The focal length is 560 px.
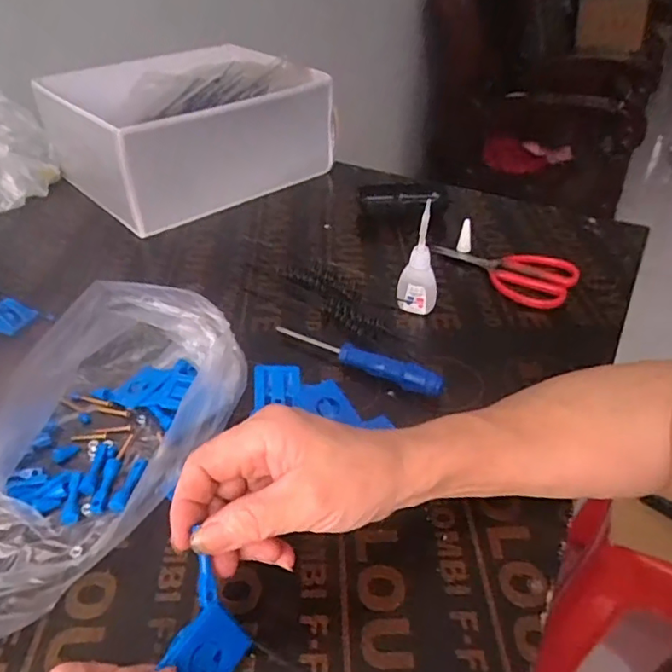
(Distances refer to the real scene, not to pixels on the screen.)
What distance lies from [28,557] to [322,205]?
50.4cm

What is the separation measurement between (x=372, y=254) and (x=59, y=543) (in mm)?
401

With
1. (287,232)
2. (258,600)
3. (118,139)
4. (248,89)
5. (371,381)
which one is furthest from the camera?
(248,89)

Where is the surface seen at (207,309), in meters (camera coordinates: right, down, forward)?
(-0.098, -0.020, 0.427)

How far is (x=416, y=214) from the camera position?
2.144ft

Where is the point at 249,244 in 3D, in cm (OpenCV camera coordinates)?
(-9.7, -10.2, 62.7)

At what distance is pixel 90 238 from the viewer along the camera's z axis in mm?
646

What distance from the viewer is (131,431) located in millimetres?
409

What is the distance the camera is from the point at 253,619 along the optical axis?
30.8 centimetres

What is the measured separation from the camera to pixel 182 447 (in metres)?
0.384

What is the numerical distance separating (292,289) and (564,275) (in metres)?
0.270

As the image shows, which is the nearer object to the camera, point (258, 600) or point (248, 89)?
point (258, 600)

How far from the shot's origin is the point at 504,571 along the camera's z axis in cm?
32.9

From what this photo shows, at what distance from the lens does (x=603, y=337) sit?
1.596 feet

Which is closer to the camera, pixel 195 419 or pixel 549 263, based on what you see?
pixel 195 419

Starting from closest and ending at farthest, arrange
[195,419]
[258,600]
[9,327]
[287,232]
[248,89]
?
[258,600] < [195,419] < [9,327] < [287,232] < [248,89]

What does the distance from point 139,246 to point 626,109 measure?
1733 millimetres

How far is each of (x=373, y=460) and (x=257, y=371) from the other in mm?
172

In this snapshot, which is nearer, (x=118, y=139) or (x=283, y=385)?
(x=283, y=385)

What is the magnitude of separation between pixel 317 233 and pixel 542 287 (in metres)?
0.250

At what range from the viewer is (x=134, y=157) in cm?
57.9

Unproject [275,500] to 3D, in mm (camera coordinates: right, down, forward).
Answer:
(-29, 79, 271)

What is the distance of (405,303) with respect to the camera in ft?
1.693
